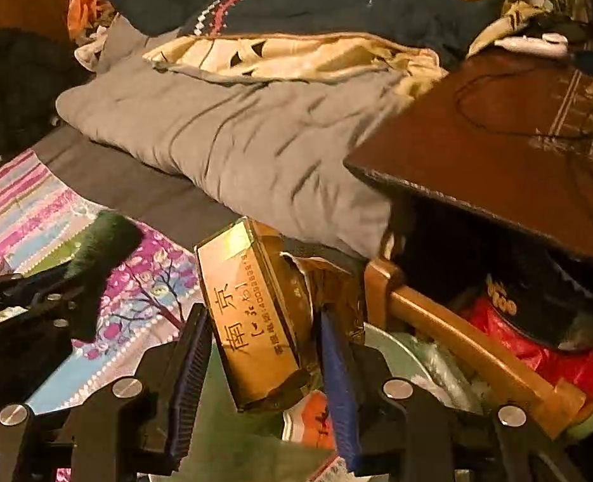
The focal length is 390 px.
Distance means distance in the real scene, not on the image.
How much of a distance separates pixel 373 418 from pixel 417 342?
27.7 centimetres

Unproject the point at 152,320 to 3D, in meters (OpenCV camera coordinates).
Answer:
(-0.178, 0.102, 0.459)

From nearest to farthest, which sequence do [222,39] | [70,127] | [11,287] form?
[11,287] < [222,39] < [70,127]

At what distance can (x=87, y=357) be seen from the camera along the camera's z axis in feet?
1.438

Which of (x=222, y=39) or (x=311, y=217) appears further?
(x=222, y=39)

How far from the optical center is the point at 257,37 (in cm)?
77.0

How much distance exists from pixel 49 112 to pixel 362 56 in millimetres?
1703

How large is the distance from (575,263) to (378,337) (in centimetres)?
32.8

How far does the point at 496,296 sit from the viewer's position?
490 mm

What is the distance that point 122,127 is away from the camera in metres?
0.847

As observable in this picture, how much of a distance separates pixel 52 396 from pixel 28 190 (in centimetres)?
80.2

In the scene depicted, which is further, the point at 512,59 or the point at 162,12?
the point at 162,12

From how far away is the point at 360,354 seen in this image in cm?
9.4

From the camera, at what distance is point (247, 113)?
0.637 meters

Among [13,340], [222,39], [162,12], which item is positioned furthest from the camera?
[162,12]

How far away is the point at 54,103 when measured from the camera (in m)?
1.599

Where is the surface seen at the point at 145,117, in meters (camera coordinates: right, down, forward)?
(-0.343, -0.282, 0.814)

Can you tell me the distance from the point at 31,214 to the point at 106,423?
98.8cm

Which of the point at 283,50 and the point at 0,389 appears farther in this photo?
the point at 283,50

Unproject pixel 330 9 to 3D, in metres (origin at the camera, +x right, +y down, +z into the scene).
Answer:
(0.079, -0.479, 0.709)

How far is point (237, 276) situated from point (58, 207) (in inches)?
34.55

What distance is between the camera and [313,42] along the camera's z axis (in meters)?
0.700

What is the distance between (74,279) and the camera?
0.688 ft
